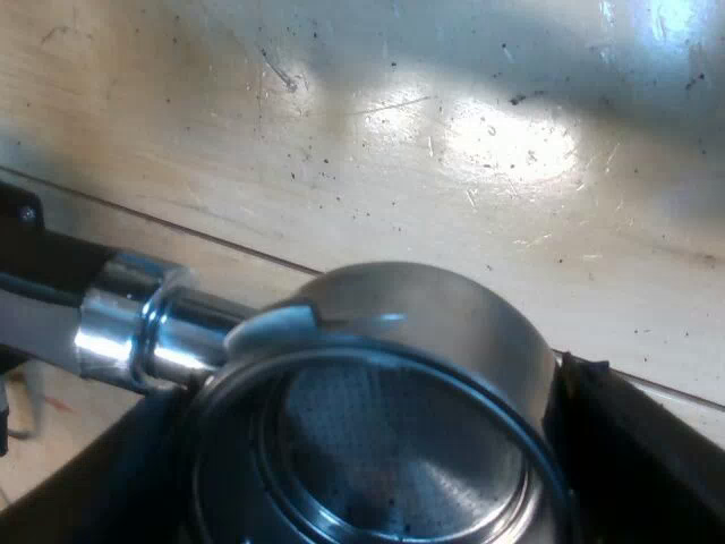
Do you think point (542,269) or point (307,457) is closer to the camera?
point (307,457)

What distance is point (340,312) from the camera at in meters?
0.10

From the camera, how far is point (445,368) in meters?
0.09

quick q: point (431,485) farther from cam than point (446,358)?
yes

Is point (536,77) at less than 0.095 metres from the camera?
no

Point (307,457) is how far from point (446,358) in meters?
0.04

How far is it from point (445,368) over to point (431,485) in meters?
0.04

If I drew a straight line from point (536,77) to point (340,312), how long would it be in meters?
0.13

